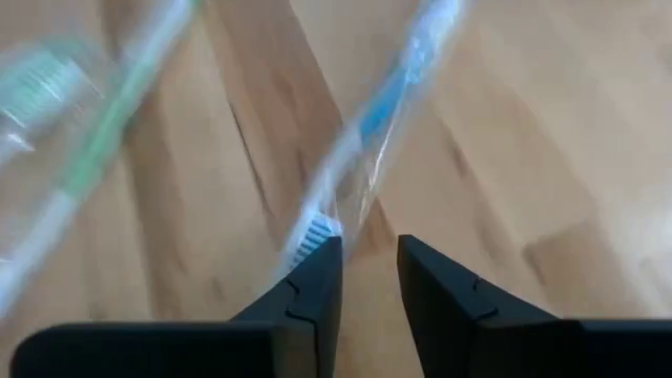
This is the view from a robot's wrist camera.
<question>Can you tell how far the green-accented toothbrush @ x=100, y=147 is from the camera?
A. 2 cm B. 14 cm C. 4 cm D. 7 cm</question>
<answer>B</answer>
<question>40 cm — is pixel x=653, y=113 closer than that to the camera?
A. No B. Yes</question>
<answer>B</answer>
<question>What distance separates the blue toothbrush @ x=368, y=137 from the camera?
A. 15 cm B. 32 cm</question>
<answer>A</answer>
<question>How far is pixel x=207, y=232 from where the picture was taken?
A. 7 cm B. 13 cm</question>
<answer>B</answer>
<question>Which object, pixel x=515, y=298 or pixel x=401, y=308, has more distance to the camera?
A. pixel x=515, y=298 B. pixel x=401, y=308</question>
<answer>B</answer>
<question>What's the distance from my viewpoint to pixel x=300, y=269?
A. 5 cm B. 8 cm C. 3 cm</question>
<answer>B</answer>
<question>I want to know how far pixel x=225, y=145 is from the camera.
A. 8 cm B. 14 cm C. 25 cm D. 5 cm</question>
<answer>B</answer>
